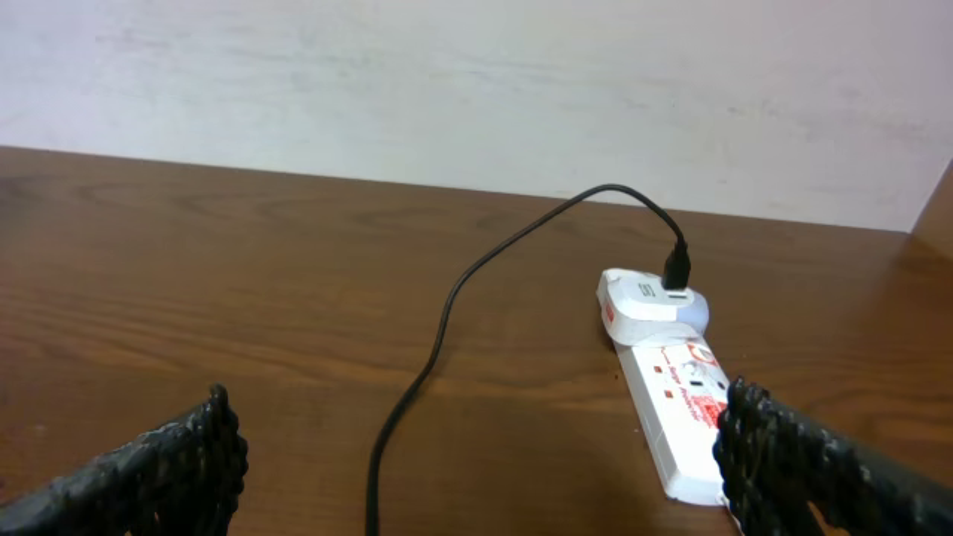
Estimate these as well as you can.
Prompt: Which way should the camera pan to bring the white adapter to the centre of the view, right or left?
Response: Right.

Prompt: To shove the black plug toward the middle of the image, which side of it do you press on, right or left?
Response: Right.

